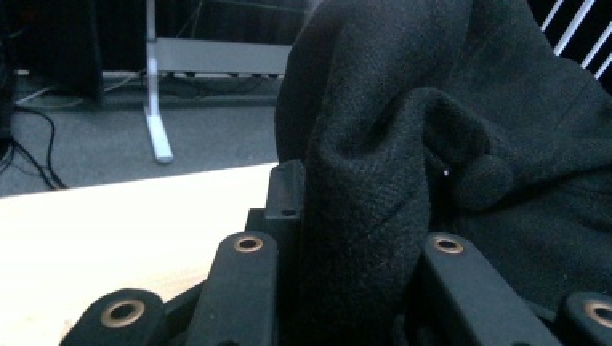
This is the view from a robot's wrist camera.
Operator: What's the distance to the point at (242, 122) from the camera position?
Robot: about 1.84m
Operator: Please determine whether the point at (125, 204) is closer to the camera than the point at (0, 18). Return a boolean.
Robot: true
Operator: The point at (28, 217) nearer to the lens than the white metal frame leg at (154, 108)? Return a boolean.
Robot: true
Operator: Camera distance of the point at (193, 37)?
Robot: about 1.74m
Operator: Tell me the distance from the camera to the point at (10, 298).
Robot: about 0.31m
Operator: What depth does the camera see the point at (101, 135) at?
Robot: about 1.48m
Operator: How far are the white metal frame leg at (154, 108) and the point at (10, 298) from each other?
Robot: about 1.42m
